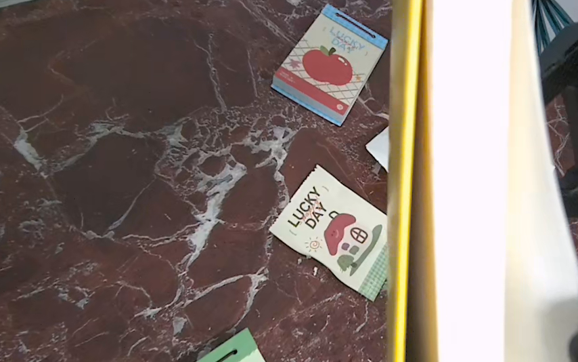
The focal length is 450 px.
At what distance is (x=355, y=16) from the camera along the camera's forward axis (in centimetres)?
63.3

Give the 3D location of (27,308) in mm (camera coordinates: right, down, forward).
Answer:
(-194, 93, 408)

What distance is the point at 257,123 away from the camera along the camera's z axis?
523 mm

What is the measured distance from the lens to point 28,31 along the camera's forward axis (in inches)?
21.00

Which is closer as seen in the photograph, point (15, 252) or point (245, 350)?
point (245, 350)

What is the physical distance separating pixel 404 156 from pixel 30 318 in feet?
1.33

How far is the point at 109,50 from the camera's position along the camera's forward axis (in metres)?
0.54

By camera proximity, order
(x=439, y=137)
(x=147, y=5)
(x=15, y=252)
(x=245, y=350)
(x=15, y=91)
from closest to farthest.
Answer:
(x=439, y=137), (x=245, y=350), (x=15, y=252), (x=15, y=91), (x=147, y=5)

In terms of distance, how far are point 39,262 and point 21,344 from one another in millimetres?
61

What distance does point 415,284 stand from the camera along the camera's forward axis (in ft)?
0.26

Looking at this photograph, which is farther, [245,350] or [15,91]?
[15,91]

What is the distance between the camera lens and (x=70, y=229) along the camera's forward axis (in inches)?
17.39

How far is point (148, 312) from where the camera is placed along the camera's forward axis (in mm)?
416

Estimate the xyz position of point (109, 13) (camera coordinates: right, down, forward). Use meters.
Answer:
(-0.186, -0.173, 0.561)

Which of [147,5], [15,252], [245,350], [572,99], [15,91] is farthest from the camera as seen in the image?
[147,5]

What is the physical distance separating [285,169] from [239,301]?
0.14 metres

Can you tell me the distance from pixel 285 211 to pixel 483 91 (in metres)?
0.41

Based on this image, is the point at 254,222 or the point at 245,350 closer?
the point at 245,350

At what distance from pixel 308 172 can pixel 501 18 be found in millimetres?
435

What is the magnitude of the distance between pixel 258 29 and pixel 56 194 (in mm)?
282

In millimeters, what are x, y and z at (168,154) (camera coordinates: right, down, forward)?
(-110, -24, 488)

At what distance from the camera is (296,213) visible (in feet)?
1.56

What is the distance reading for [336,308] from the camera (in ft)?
1.43
